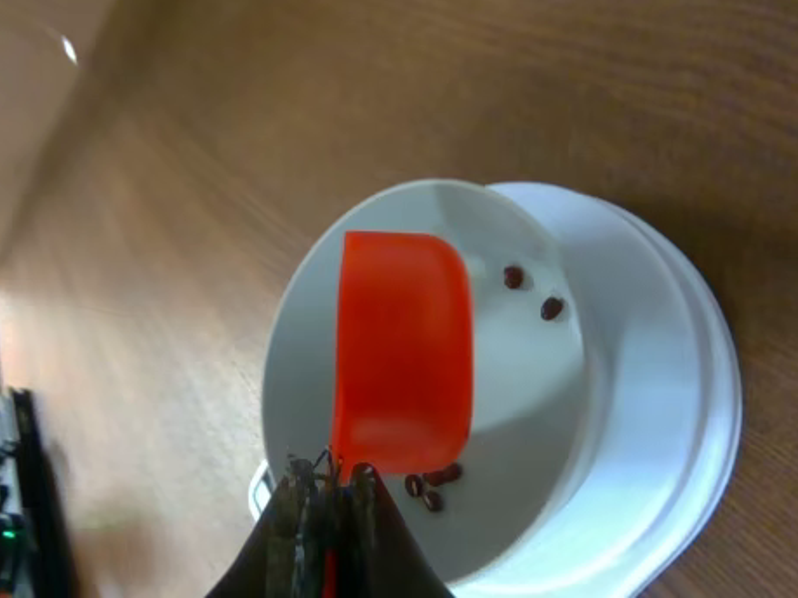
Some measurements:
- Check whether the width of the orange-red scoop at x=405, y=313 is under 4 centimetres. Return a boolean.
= true
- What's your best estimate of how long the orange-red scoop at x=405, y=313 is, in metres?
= 0.049
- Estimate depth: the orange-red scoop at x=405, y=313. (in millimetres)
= 109
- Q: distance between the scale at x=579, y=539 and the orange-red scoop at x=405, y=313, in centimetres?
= 10.7
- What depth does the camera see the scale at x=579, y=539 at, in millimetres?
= 166
